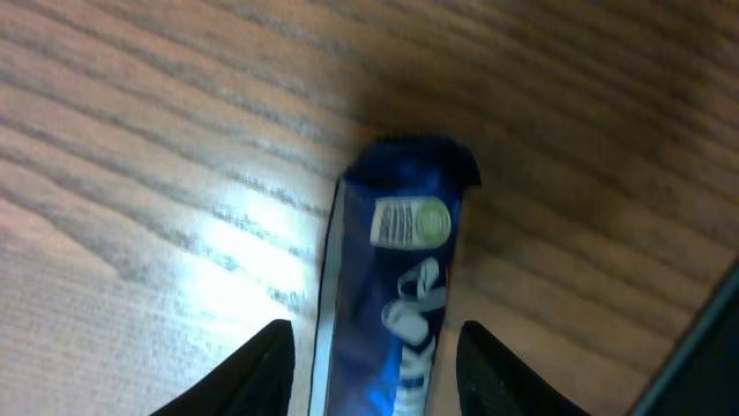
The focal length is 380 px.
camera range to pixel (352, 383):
9.8 centimetres
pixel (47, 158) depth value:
10.6 centimetres
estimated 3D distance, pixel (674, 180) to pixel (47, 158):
17.8 centimetres
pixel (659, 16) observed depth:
9.3 centimetres
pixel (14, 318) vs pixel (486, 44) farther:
Pixel (14, 318)
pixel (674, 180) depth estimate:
10.4 centimetres
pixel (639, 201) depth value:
10.6 centimetres
